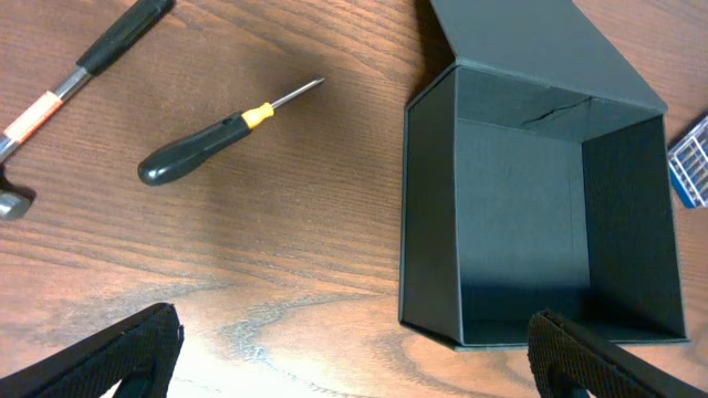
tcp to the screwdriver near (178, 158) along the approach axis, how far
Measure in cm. 15 cm
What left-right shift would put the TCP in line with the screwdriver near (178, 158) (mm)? Left 117 mm
